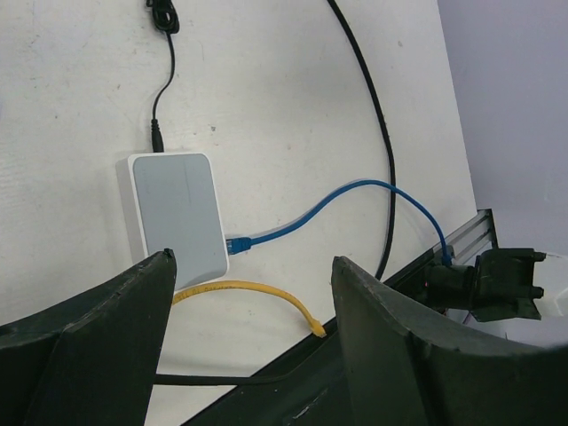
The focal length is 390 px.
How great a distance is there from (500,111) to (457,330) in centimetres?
78.1

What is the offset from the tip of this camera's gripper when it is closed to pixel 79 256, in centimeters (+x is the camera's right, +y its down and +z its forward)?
(-12.5, 1.1, 10.1)

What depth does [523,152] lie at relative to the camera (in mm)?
726

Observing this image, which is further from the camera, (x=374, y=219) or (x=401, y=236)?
(x=401, y=236)

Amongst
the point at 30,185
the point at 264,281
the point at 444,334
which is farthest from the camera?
the point at 264,281

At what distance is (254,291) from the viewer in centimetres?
35.4

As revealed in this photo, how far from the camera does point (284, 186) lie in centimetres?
39.3

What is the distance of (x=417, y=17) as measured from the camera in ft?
2.120

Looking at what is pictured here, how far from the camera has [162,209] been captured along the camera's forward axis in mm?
273

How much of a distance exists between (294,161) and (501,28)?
55.0 cm

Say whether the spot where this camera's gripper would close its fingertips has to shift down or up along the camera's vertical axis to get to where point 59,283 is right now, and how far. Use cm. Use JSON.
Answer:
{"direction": "down", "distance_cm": 2.7}

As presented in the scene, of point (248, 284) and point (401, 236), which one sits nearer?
point (248, 284)

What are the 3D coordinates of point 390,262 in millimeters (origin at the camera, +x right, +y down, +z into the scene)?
(143, 66, 523)

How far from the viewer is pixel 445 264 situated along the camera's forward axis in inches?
23.36

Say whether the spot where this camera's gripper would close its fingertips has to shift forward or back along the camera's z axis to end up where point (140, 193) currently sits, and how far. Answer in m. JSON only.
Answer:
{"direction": "forward", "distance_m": 0.113}

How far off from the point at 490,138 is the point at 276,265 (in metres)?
0.588

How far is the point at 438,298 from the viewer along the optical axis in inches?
21.69

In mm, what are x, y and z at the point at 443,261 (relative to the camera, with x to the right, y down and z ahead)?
(242, 74, 595)

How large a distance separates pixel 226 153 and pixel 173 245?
108 mm

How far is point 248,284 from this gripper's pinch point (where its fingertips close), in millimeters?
189

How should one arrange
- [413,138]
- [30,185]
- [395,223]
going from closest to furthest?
[30,185], [395,223], [413,138]

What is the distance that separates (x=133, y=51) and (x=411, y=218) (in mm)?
434

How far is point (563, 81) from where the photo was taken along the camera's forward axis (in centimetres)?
66.0

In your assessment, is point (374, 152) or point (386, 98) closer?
point (374, 152)

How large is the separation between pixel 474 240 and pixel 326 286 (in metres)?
0.435

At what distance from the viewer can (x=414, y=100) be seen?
24.00 inches

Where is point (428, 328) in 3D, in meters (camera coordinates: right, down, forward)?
(0.029, 0.023, 0.078)
